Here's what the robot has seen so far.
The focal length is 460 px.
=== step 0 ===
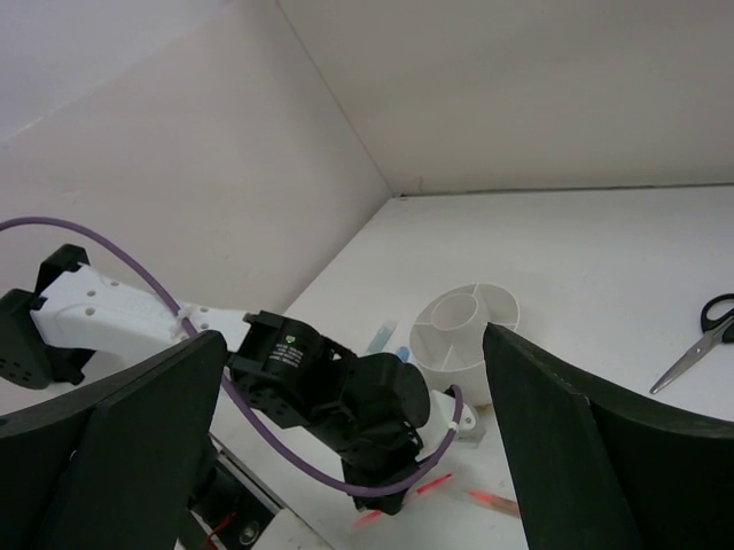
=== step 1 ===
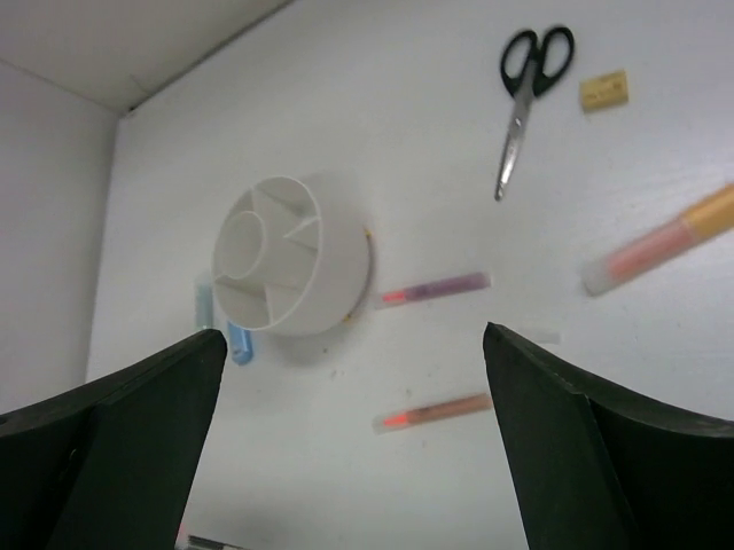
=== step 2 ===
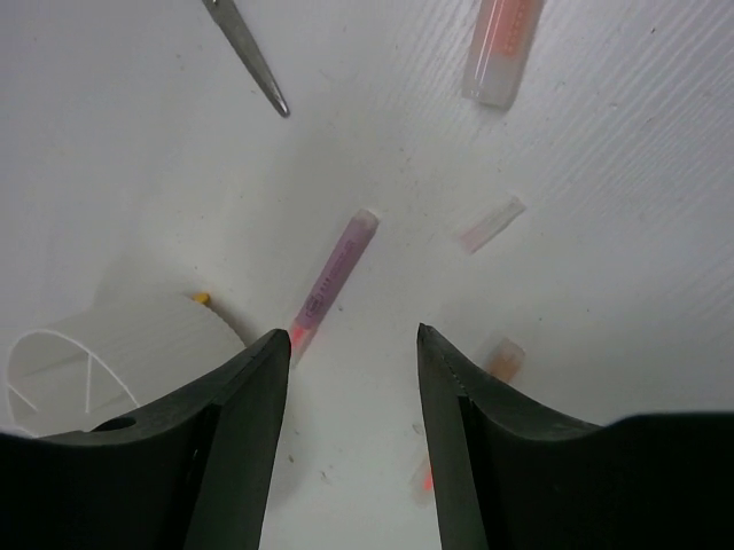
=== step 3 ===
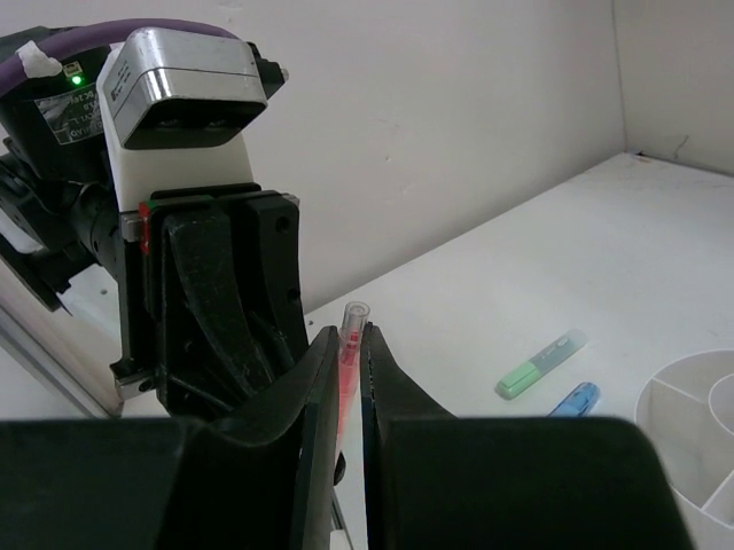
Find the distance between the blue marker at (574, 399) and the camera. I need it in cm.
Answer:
44.4 centimeters.
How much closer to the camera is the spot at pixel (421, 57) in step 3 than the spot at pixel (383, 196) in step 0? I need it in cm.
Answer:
54.8 centimeters.
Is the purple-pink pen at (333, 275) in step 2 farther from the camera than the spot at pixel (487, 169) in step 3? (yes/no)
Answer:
No.
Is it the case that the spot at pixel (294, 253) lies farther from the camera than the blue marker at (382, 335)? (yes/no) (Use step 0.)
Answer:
Yes.
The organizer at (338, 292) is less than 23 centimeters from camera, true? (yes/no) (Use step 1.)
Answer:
No.
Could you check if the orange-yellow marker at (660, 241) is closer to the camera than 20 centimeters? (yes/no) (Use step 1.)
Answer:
No.
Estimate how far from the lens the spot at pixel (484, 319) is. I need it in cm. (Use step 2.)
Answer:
22.4 centimeters.
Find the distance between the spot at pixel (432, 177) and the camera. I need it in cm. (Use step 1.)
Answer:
44.1 centimeters.
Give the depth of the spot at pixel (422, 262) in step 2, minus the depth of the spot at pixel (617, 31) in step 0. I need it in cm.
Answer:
-38.1 centimeters.
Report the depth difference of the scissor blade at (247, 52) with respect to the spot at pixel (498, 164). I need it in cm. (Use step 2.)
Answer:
3.9 centimeters.
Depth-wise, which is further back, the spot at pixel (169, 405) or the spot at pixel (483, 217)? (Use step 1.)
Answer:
The spot at pixel (483, 217).
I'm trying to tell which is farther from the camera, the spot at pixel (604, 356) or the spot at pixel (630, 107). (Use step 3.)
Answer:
The spot at pixel (630, 107).
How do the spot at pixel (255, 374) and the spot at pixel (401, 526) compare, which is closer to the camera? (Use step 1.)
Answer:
The spot at pixel (401, 526).
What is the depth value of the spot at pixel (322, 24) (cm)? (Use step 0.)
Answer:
94.5 centimeters.
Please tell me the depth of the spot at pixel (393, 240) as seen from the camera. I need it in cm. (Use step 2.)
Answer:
23.4 centimeters.
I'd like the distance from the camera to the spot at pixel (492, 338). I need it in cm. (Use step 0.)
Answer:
14.0 centimeters.
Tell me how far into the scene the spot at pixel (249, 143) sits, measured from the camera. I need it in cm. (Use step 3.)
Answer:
63.6 centimeters.
